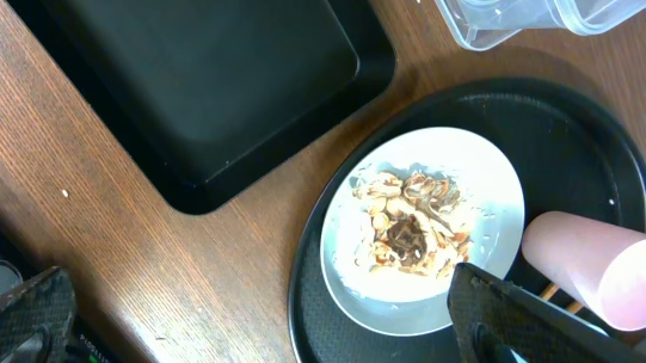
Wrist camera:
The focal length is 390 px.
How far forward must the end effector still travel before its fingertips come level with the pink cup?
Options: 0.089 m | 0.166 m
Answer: 0.166 m
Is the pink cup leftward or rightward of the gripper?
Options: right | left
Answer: right
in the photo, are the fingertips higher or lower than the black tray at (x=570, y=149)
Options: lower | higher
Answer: lower
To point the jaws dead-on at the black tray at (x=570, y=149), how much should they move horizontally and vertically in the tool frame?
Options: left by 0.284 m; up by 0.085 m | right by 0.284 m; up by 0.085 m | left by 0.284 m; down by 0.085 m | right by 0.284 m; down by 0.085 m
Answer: right by 0.284 m; down by 0.085 m
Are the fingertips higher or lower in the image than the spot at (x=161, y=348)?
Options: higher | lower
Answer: higher
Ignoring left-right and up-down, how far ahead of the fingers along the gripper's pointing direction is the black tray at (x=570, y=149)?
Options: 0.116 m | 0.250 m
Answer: 0.250 m
